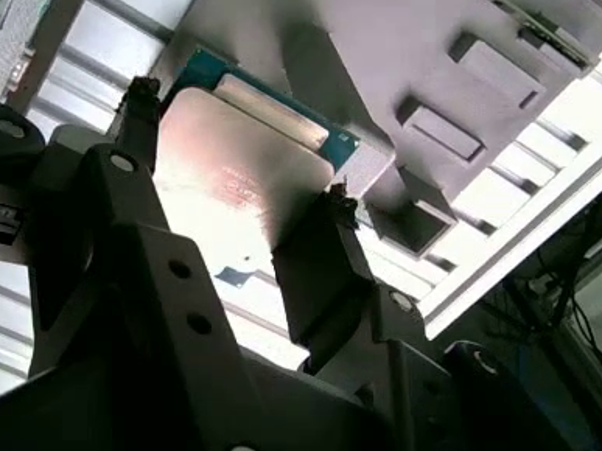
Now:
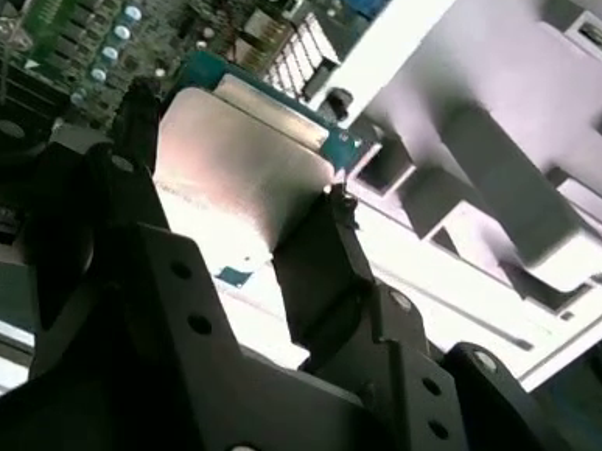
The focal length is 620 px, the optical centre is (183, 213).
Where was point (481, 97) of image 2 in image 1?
[319, 15]
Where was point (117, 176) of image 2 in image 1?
on the gripper
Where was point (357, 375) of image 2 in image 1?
on the gripper
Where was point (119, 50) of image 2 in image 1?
out of view
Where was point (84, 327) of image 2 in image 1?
on the gripper
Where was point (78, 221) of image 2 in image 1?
on the gripper
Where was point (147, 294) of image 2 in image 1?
on the gripper
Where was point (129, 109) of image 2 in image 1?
on the gripper
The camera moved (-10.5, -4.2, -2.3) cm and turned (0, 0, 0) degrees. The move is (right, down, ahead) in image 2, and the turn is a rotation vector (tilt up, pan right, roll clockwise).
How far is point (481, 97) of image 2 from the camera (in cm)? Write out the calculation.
Match in image 1: (319, 15)
Lens distortion: small
With the camera's turn undone = (319, 15) rotated by (0, 0, 0) degrees = (319, 15)
Shift in x = 319 − 481 = -162 px
Pixels from centre = 319 − 183 = 136 px
Depth = (focal length × move right − pixels from centre × move ahead) ÷ shift = (620 × (-10.5) − 136 × (-2.3)) ÷ (-162) = (-6510 − (-312.8)) ÷ (-162) = -6197.2 ÷ (-162) = 38.3 cm
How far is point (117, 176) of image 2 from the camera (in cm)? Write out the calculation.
Match in image 1: it moves with the camera, so can't triangulate
Depth by eye ≈ 10.8 cm
